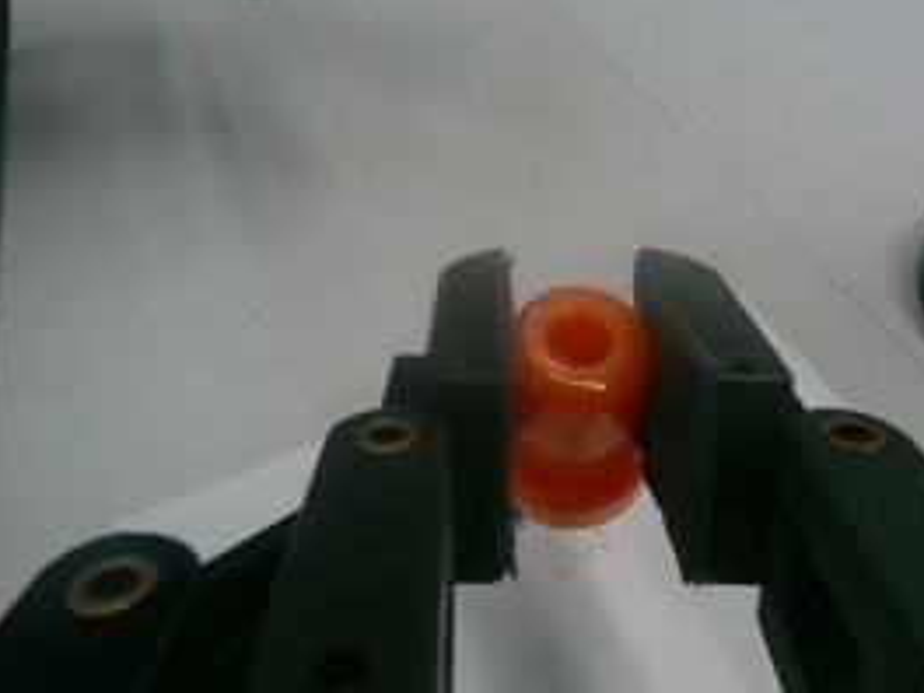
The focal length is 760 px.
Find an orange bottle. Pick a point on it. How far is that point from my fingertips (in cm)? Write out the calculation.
Where the fingertips would meet: at (565, 330), depth: about 11.2 cm
Orange bottle: at (582, 348), depth: about 9.2 cm
Forward = object depth - fingertip depth = 9.2 - 11.2 = -2.0 cm
Right of the fingertips: about 0.0 cm
Down from the fingertips: about 0.1 cm
Distance = sqrt(forward^2 + right^2 + down^2) = sqrt((-2.0)^2 + 0.0^2 + 0.1^2) = 2.0 cm
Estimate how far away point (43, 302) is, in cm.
20.8
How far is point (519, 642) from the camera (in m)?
0.14
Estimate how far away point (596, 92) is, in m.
0.25
